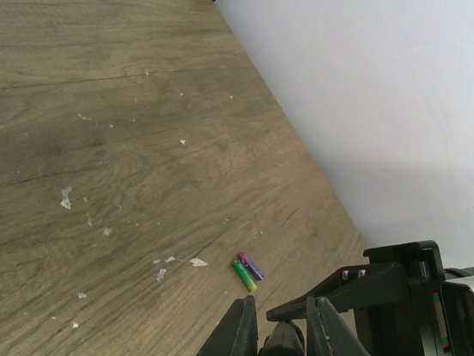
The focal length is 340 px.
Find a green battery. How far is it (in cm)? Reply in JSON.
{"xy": [239, 267], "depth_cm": 41.6}
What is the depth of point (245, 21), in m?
0.736
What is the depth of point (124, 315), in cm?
29.7
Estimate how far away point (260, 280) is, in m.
0.444
